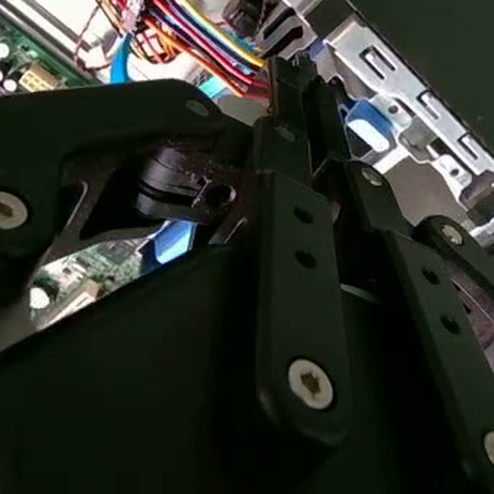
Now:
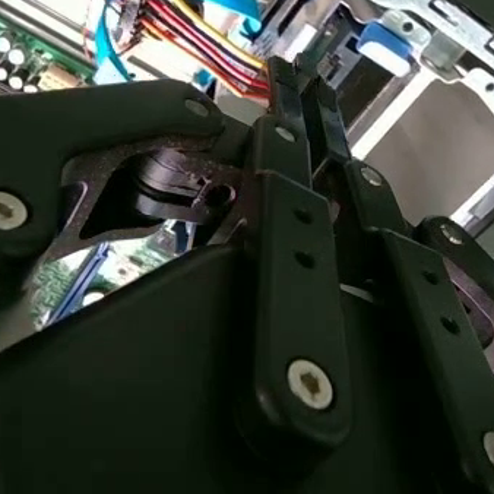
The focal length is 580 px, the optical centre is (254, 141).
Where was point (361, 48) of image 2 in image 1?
[348, 122]
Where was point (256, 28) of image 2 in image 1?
hidden
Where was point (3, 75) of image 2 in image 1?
out of view
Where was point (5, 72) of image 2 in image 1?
out of view
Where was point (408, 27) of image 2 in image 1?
[394, 109]
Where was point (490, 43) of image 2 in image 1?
[463, 138]
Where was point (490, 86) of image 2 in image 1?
[454, 172]
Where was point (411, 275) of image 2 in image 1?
on the gripper
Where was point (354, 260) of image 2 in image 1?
on the gripper
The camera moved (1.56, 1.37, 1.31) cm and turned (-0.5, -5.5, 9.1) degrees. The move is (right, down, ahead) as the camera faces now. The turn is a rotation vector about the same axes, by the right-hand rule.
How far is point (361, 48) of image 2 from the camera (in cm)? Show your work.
Same point in image 1: (348, 122)
Lens distortion: small
Corrected for the turn = (348, 122) rotated by (0.5, 5.5, -9.1) degrees = (401, 97)
Shift in y = 97 − 48 = 49 px
Pixels from centre = 97 − 141 = -44 px
Depth = (focal length × move down − pixels from centre × move ahead) ÷ shift = (580 × 1.37 − (-44) × 1.31) ÷ 49 = (794.6 − (-57.64)) ÷ 49 = 852.24 ÷ 49 = 17.4 cm
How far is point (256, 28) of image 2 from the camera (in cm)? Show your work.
Same point in image 1: hidden, so can't triangulate
Depth ≈ 24.3 cm
